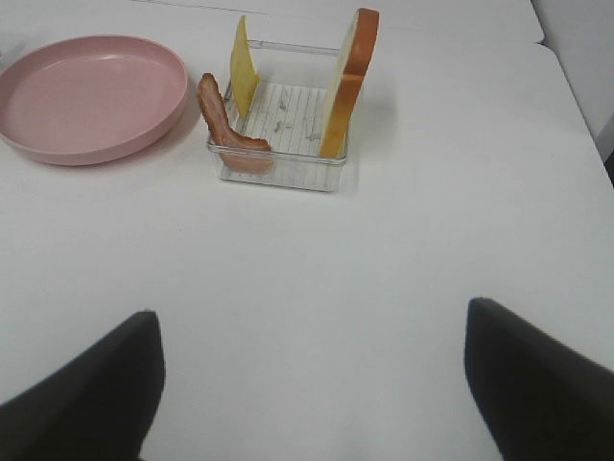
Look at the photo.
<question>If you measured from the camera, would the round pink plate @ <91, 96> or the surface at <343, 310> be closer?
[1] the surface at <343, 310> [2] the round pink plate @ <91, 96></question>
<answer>1</answer>
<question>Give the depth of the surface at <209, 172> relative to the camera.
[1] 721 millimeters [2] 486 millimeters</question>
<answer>2</answer>
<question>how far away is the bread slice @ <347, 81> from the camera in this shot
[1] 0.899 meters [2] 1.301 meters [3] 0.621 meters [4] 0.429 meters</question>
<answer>4</answer>
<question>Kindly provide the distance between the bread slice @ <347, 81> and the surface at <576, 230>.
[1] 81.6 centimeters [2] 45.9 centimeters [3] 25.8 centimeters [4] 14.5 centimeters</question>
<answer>3</answer>
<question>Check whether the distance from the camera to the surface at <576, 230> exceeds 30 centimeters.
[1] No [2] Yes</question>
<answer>2</answer>
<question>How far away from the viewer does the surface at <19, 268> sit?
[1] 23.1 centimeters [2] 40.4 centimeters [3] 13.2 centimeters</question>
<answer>2</answer>
